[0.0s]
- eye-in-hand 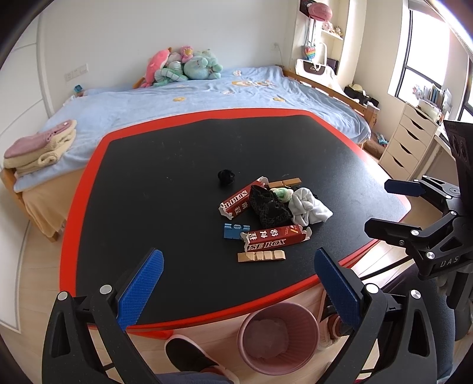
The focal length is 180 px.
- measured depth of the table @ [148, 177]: 301 mm
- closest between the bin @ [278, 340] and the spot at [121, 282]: the spot at [121, 282]
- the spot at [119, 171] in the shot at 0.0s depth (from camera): 307 mm
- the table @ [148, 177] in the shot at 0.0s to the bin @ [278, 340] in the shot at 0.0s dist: 609 mm
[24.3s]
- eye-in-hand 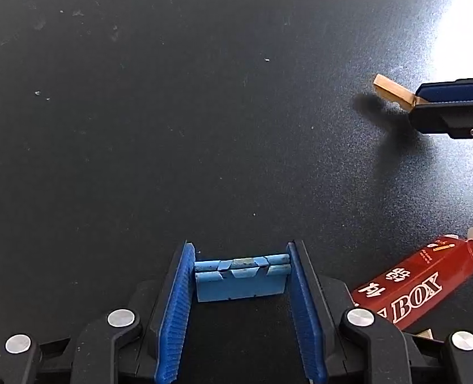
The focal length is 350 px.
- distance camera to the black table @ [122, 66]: 173 mm
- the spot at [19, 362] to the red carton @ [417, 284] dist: 136 mm
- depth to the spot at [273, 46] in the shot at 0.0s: 1239 mm
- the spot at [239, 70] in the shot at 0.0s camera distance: 1294 mm
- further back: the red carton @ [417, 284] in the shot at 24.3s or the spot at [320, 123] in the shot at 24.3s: the spot at [320, 123] in the shot at 24.3s
